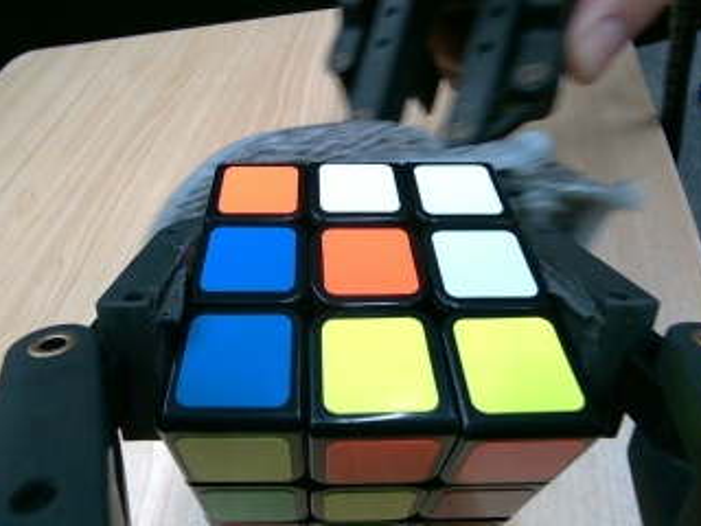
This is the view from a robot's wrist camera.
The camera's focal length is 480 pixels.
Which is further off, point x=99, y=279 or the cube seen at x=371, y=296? point x=99, y=279
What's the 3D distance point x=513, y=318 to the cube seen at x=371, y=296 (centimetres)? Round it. 2 cm
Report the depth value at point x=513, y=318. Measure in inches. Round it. 3 in
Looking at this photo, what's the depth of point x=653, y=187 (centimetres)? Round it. 25 cm
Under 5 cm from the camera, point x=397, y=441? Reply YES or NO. NO
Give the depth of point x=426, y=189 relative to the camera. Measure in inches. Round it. 4 in
